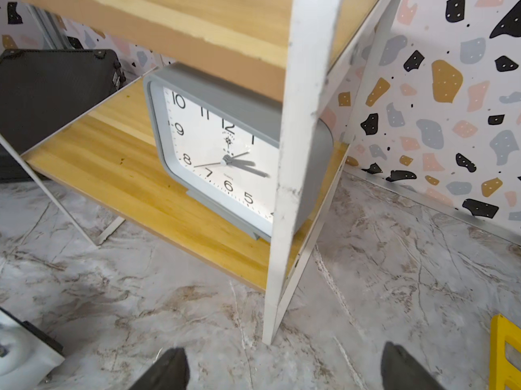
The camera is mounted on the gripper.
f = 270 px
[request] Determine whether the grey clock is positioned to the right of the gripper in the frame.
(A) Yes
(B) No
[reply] B
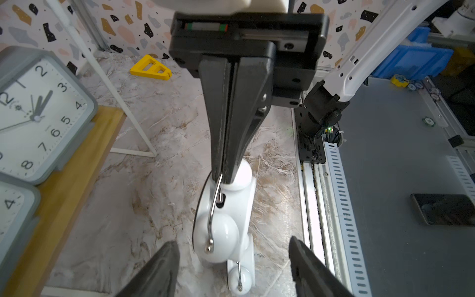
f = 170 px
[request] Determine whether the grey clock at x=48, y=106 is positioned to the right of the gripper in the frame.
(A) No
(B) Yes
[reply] A
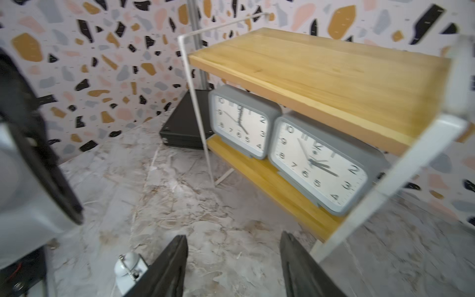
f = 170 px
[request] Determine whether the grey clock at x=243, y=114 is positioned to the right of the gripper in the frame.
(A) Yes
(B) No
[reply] A
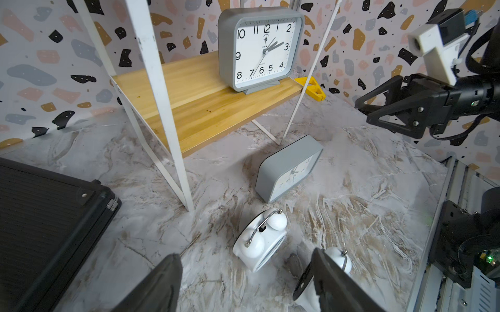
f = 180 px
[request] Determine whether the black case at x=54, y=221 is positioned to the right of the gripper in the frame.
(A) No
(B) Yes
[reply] A
